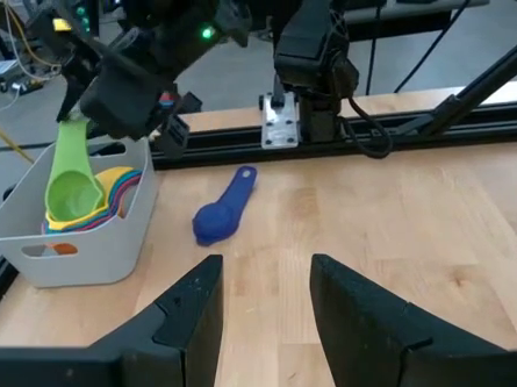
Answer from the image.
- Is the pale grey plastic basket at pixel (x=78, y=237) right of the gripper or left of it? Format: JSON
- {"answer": "left"}
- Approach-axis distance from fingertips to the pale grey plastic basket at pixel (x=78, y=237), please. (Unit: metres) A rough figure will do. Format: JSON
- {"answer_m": 0.22}
